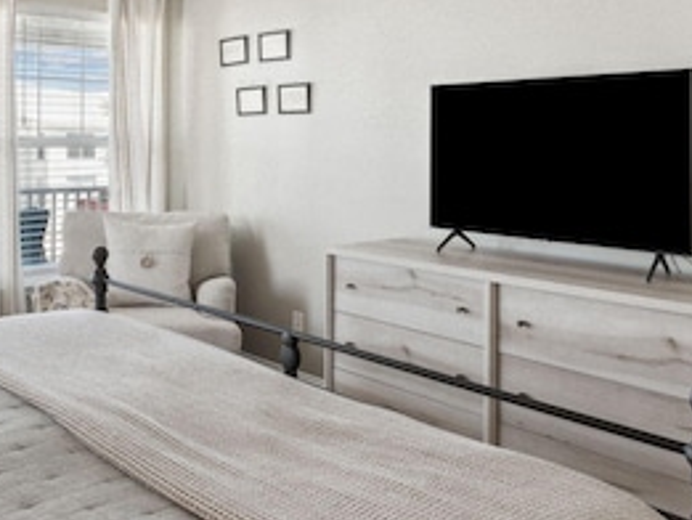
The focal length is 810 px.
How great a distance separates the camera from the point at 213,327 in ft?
12.7

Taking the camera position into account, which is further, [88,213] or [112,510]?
[88,213]

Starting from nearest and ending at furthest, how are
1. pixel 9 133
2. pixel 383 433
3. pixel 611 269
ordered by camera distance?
1. pixel 383 433
2. pixel 611 269
3. pixel 9 133

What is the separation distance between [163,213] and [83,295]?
733 millimetres

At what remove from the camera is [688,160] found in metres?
2.61

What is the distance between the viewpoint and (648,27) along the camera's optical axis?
2882 millimetres

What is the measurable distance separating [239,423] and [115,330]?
849 millimetres

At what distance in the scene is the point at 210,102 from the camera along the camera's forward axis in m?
4.67

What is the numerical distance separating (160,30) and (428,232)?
2196 millimetres

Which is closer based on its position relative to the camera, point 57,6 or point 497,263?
point 497,263

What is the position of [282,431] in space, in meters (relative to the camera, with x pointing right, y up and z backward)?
(-0.14, -0.36, -1.78)

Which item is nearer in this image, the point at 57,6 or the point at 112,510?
the point at 112,510

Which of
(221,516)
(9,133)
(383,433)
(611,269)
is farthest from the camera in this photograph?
(9,133)

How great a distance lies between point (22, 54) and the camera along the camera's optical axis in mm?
4278

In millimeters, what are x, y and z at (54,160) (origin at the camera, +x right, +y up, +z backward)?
(-1696, 574, -4485)

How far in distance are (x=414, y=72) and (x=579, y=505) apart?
248 centimetres

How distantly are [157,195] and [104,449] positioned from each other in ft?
10.9

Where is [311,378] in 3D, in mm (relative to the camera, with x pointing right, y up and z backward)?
(-195, -579, -4195)

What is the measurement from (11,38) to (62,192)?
3.16 feet

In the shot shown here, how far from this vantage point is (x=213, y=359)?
223cm

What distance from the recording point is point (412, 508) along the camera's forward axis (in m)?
1.43

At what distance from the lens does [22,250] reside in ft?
14.6

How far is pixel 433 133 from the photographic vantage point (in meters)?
3.31
